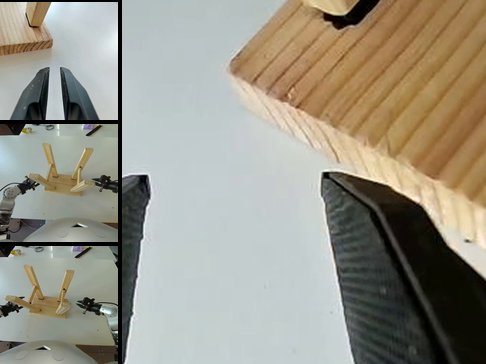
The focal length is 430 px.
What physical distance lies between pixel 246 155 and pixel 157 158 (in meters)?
0.043

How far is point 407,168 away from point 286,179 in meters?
0.042

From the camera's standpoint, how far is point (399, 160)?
0.132 m

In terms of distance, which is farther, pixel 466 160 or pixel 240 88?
pixel 240 88

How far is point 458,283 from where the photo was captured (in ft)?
0.218

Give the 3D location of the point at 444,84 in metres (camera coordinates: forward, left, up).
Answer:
(0.140, -0.041, 0.030)

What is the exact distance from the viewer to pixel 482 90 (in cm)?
13.5

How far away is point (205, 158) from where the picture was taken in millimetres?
169

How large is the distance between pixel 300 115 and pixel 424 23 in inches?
2.00

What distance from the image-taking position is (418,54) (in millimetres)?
148

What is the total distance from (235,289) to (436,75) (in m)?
0.092

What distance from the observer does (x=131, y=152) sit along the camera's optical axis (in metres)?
0.184

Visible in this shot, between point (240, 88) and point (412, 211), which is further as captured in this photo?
point (240, 88)

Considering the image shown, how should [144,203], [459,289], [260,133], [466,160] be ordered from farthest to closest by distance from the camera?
1. [260,133]
2. [466,160]
3. [144,203]
4. [459,289]

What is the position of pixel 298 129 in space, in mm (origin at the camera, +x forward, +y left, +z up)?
(160, 2, 19)

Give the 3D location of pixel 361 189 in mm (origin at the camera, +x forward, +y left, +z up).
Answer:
(85, -10, -1)

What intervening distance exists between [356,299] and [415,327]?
0.022m

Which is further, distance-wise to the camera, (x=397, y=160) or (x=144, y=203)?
(x=397, y=160)

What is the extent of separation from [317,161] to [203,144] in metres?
0.049

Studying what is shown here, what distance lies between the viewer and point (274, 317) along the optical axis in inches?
5.14

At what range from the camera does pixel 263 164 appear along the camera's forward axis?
0.528 feet

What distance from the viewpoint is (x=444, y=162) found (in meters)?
0.128

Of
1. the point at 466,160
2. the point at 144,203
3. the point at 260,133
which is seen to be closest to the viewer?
the point at 144,203
